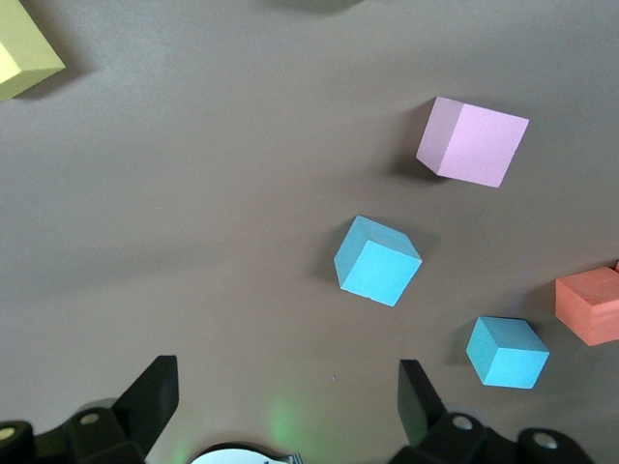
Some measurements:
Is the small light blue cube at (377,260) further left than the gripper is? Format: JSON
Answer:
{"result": false}
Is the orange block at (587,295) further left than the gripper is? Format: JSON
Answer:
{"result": false}
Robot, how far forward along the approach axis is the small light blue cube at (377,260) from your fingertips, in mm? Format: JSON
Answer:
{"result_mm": 196}
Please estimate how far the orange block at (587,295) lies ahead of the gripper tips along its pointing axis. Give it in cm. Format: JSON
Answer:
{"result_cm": 24.4}
